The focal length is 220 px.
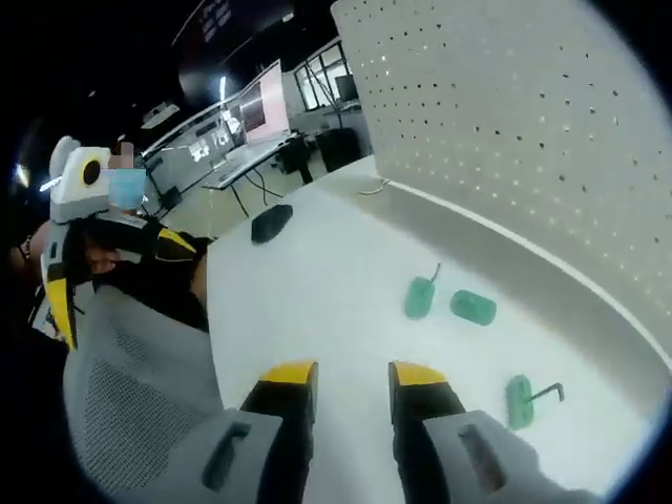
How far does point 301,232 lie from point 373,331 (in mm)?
219

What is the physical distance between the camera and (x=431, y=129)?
0.241 m

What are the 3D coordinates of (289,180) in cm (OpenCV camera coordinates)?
(-87.4, -112.2, 298.6)

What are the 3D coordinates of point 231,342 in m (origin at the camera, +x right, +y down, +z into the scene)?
(-0.142, 0.102, 0.226)

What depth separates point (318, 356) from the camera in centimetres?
19.2

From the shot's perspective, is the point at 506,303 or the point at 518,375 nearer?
the point at 518,375

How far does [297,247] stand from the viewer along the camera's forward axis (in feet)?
1.084

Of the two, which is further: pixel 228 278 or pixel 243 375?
pixel 228 278

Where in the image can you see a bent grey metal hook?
[550,389]

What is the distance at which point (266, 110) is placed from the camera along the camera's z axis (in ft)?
1.789

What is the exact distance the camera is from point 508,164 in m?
0.176

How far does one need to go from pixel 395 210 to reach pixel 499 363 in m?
0.256

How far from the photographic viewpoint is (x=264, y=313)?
249 mm

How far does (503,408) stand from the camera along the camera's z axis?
4.27 inches

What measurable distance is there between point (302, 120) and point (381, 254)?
4.808 m

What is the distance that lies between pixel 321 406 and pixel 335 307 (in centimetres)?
10.5

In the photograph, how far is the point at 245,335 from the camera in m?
0.230

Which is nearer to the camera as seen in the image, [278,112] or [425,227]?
[425,227]
